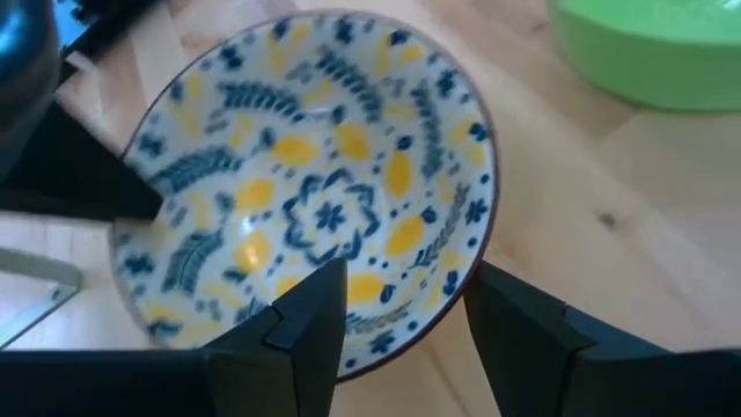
How far must the arm move sideways so the gripper is aligned with the yellow-patterned bowl seen at [313, 146], in centimetres? Tell me briefly. My estimate is 3.6 cm to the left.
Where does the yellow-patterned bowl seen at [313, 146] lie vertically with respect to the gripper's line of approach, according to the wrist camera, in centimetres? Tell me briefly. About 2.7 cm up.
How much approach distance remains between the fingertips and the yellow-patterned bowl seen at [313, 146], in centimetres? Tell me briefly. Roughly 6.3 cm ahead of the tips.
